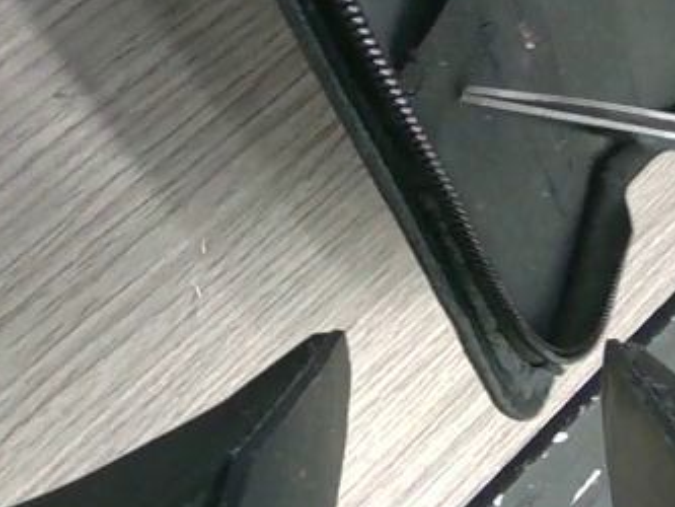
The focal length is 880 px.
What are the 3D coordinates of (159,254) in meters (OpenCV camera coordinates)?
(-0.034, 0.000, 0.179)

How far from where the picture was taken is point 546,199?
0.190 meters

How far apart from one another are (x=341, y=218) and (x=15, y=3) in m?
0.077

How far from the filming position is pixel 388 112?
0.403ft

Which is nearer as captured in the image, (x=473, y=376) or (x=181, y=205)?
(x=181, y=205)

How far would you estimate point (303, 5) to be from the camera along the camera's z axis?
112 millimetres

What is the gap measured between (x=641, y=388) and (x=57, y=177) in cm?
10.8

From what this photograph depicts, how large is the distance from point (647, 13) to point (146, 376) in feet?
0.479

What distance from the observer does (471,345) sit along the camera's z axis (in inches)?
5.97

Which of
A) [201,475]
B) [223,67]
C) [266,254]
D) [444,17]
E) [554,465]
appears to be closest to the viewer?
[201,475]

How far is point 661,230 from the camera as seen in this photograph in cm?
25.6

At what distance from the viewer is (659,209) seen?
0.823 feet

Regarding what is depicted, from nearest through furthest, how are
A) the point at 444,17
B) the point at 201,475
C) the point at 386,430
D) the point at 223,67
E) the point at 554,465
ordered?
1. the point at 201,475
2. the point at 444,17
3. the point at 223,67
4. the point at 386,430
5. the point at 554,465

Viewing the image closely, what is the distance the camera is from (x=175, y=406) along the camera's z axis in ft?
0.639

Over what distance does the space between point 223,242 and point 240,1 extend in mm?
48

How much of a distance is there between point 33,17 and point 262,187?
0.053m

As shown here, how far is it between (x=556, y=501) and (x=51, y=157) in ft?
0.642

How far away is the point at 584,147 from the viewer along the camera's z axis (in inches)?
8.14

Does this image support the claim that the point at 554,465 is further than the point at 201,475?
Yes

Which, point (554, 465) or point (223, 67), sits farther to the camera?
point (554, 465)

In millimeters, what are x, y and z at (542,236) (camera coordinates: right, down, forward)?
(45, -4, 186)

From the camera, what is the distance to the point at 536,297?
18.1cm

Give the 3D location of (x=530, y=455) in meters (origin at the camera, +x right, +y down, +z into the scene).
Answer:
(0.060, 0.063, 0.268)
